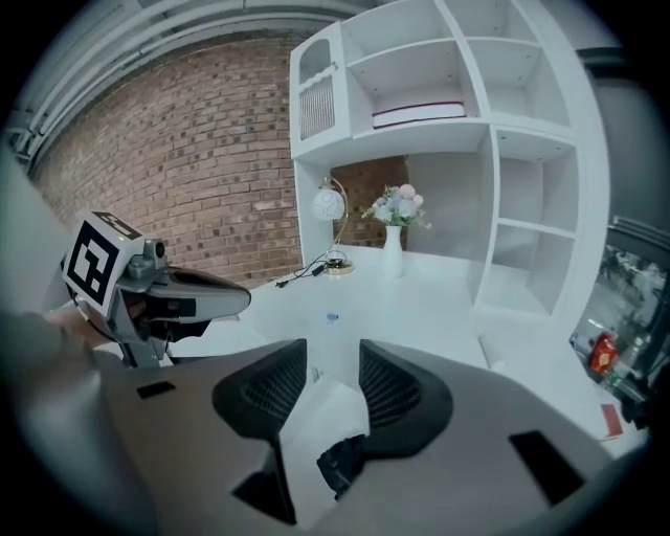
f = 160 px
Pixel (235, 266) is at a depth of 88.7 centimeters.
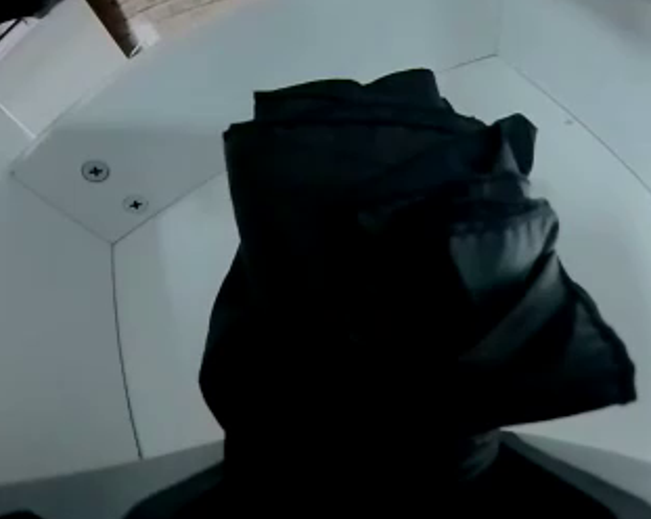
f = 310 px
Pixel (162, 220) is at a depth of 18.8 centimeters.
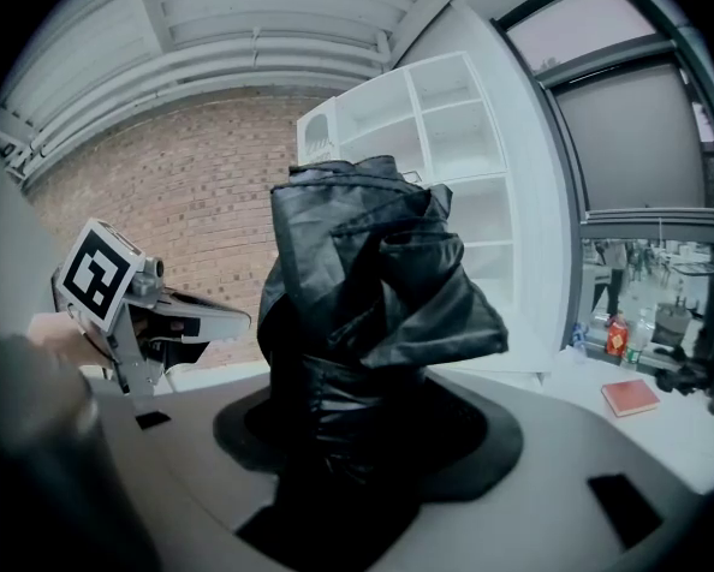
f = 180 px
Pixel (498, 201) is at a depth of 61.1 centimeters.
